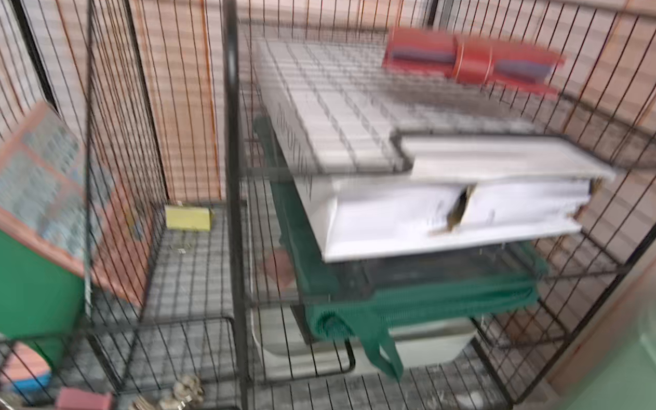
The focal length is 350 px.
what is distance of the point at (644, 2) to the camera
28.3 centimetres
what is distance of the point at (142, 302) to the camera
32.1 centimetres
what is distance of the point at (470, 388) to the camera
28.5 centimetres
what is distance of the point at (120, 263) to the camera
32.5 centimetres
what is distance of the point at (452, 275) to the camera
22.3 centimetres
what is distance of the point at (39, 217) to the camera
27.3 centimetres
